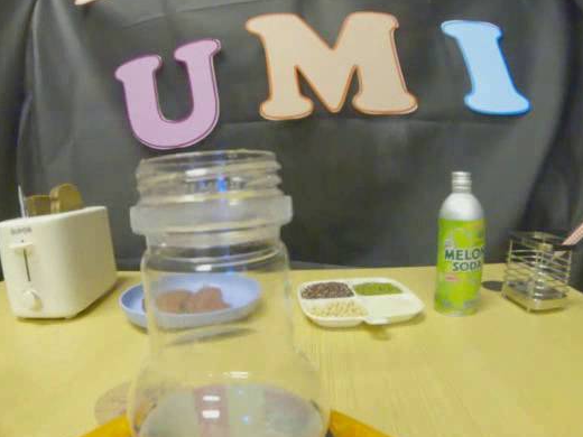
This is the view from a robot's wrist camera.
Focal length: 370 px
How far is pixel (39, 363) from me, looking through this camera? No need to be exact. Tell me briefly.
Relative to the camera, pixel (39, 363) sits at a depth of 0.29 m.
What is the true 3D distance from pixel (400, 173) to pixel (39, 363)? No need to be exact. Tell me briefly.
The distance from pixel (400, 173) to pixel (39, 363) is 0.74 m.
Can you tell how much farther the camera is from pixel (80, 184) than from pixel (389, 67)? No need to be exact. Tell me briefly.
Depth-wise, pixel (80, 184) exceeds pixel (389, 67) by 0.18 m.
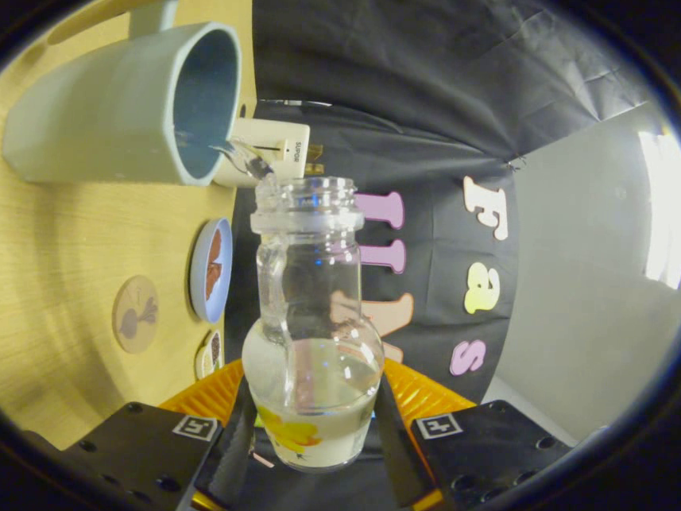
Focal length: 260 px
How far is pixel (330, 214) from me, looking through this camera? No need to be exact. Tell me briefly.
Relative to the camera, pixel (330, 214) sits at a depth of 0.09 m.
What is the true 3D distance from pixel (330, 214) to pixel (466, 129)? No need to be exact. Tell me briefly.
The distance from pixel (330, 214) to pixel (466, 129) is 1.24 m.
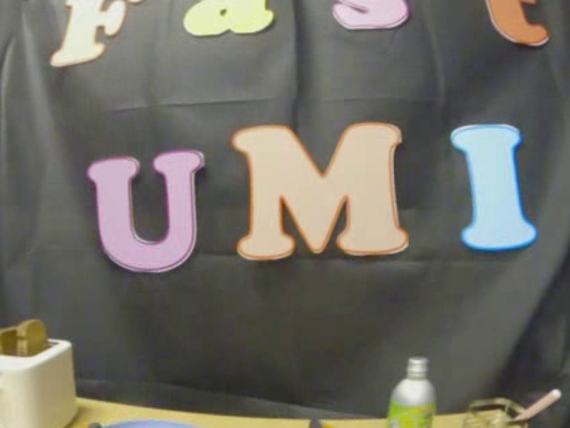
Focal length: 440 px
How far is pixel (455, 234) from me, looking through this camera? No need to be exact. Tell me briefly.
Relative to the camera, pixel (455, 234) sits at a depth of 0.87 m.
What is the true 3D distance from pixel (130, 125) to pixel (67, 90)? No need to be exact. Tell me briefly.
The distance from pixel (130, 125) to pixel (67, 90) is 0.29 m.
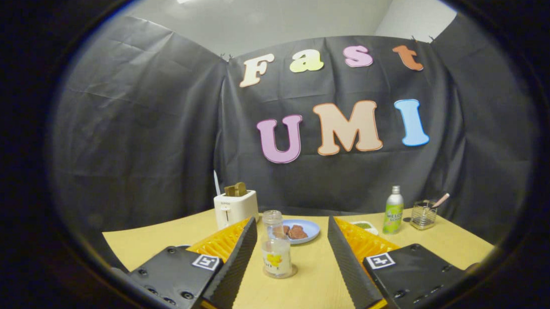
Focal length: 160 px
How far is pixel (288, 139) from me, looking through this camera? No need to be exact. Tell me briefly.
Relative to the camera, pixel (288, 139) sits at a depth of 0.97 m.
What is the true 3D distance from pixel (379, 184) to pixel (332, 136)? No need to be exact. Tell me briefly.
The distance from pixel (379, 184) to pixel (332, 136) is 0.39 m.
